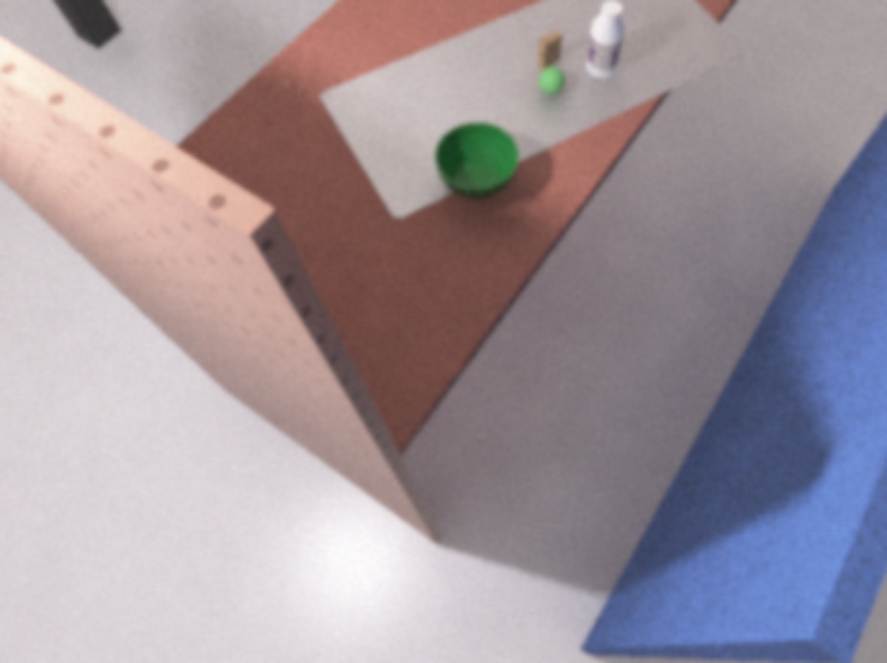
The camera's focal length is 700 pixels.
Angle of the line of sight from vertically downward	24°
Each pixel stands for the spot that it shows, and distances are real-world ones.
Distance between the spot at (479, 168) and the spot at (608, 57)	0.282 meters
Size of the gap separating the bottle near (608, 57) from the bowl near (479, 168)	0.225 meters
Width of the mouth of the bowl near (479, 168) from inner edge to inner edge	0.116 meters
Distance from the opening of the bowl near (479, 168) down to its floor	0.058 meters
